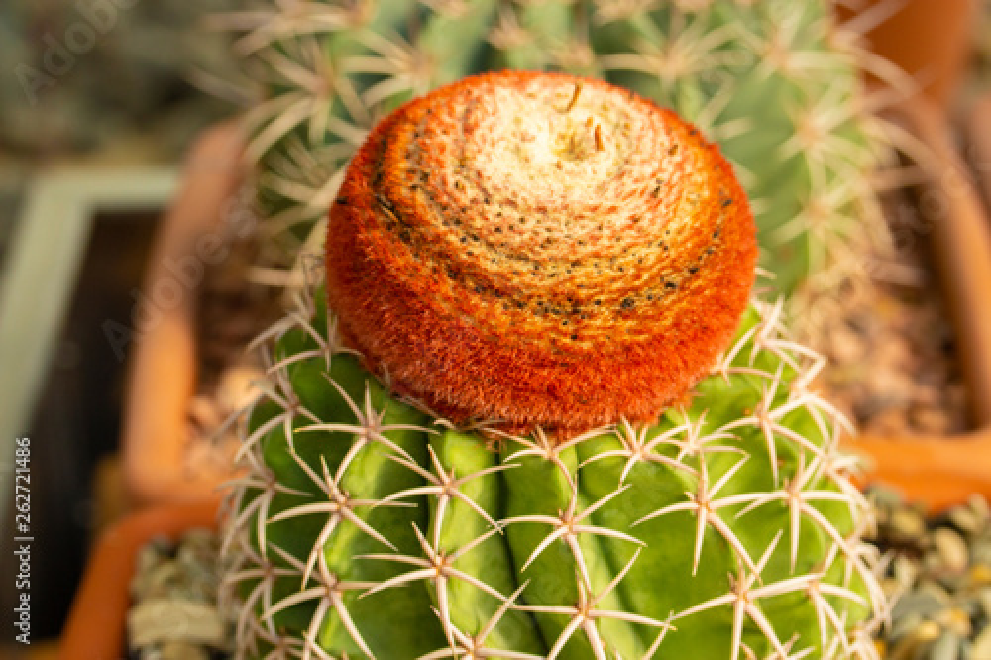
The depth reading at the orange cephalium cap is 9.0 inches.
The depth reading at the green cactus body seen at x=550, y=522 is 9.3 inches.
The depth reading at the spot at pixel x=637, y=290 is 9.0 inches.
